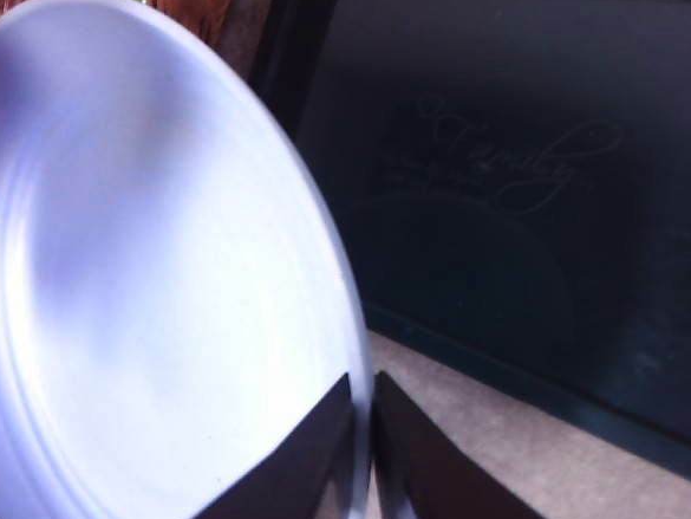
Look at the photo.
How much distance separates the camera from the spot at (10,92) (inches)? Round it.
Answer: Close to 7 inches.
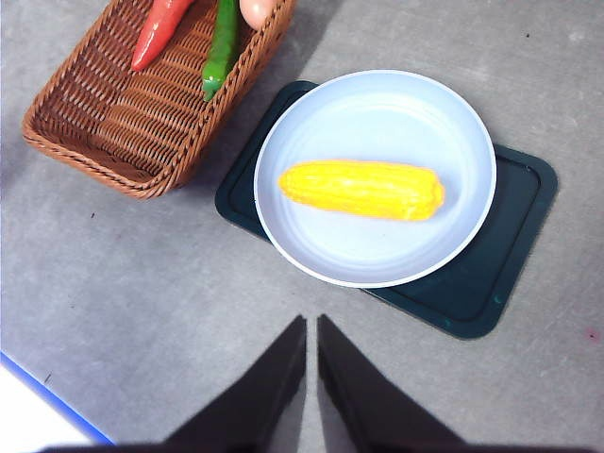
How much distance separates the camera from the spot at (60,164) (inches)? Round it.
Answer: Close to 18 inches.
